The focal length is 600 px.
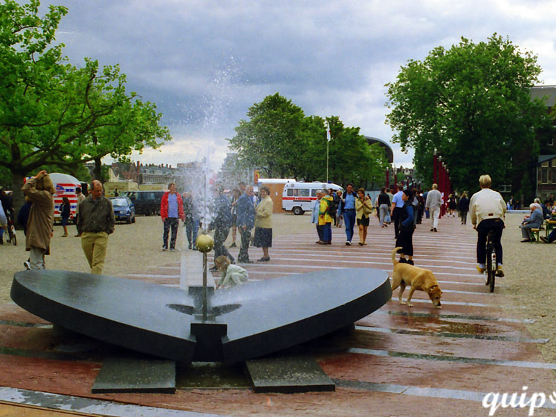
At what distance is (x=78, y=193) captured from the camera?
67.1ft

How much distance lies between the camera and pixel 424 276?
871 cm

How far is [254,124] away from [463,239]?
50.6m

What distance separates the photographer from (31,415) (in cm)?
438

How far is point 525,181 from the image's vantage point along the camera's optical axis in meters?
78.8

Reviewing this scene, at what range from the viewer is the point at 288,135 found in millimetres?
72332

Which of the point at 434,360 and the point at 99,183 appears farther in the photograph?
the point at 99,183

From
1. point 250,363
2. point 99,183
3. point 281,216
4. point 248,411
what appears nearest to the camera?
point 248,411

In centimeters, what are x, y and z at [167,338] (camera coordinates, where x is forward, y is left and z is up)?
(570, 105, -125)

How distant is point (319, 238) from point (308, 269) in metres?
7.83

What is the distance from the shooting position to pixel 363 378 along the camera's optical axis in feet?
18.1

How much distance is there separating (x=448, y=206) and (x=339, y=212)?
23.0 metres

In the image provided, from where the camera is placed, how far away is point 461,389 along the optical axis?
517 centimetres

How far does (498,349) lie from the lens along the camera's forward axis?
6466 millimetres

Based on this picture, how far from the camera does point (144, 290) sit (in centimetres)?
814

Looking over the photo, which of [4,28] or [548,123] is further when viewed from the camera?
[548,123]

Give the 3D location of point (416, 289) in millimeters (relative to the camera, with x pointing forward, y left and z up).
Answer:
(8798, -2035, -1189)

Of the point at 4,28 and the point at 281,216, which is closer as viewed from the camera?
the point at 4,28

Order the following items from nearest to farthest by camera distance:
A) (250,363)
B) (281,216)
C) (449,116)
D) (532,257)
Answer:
(250,363), (532,257), (281,216), (449,116)

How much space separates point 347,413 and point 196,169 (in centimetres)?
1052

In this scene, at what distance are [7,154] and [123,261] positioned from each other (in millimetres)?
28259

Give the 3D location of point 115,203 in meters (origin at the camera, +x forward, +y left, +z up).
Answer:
(36.98, 10.07, 0.32)

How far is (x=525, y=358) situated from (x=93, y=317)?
4340 millimetres
